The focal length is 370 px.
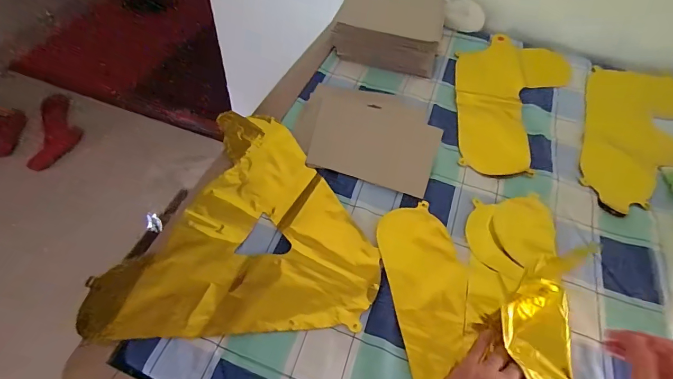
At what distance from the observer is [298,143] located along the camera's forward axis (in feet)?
1.976

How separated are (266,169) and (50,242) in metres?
0.277

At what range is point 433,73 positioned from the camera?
744 mm

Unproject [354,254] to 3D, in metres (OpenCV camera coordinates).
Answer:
(0.024, 0.086, 0.486)

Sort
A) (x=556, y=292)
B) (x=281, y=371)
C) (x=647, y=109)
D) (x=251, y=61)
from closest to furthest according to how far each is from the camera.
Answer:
(x=281, y=371) < (x=556, y=292) < (x=647, y=109) < (x=251, y=61)

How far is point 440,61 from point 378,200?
38.9 cm

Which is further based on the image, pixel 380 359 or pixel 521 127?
pixel 521 127

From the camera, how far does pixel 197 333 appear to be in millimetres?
430

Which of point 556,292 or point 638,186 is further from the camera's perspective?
point 638,186

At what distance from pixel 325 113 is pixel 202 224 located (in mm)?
299

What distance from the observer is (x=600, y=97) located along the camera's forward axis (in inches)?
29.28

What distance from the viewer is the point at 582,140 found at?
665 mm

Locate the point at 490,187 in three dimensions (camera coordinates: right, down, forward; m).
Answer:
(0.242, -0.003, 0.576)

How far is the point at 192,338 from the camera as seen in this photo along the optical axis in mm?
425

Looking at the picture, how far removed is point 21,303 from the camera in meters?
0.389

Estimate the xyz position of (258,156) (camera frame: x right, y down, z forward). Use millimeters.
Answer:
(-121, -51, 575)

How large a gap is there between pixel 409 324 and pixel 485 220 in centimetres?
20.0

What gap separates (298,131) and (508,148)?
1.171ft

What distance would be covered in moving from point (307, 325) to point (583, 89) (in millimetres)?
726

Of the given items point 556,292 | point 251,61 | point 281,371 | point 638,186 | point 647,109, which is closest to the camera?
point 281,371

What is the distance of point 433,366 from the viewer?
16.42 inches

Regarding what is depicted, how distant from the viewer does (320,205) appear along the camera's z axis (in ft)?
1.731
